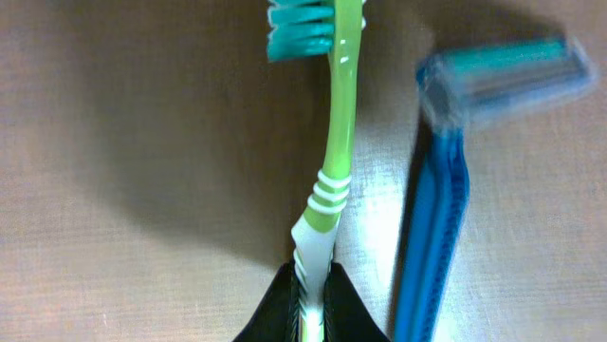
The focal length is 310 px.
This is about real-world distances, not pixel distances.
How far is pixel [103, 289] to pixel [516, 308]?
Approximately 0.143 m.
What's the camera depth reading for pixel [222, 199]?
Approximately 0.084 m.
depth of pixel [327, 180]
Approximately 0.080 m.
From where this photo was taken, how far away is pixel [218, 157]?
Approximately 0.078 m.
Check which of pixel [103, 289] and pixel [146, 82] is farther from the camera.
Pixel [103, 289].
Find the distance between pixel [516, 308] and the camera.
Approximately 0.110 m.
